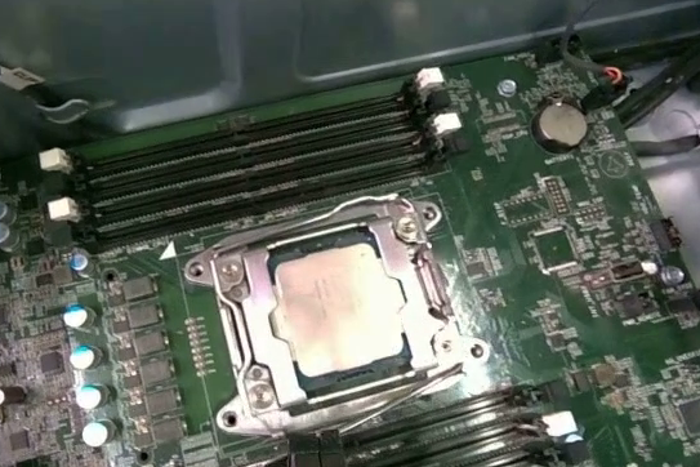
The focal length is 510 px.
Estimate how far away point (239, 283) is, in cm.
18.9
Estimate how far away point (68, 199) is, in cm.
18.1
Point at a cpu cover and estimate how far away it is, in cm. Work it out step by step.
Pixel: (246, 329)
Edges: (303, 219), (361, 415)
Apparent size = sqrt((361 - 303)^2 + (415 - 219)^2) = 204 px
Actual size: about 7.5 cm
Depth = focal length * actual size / apparent size = 510 * 7.5 / 204 = 18.8 cm
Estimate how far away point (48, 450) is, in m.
0.177
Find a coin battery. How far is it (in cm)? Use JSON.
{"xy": [558, 120], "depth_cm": 21.0}
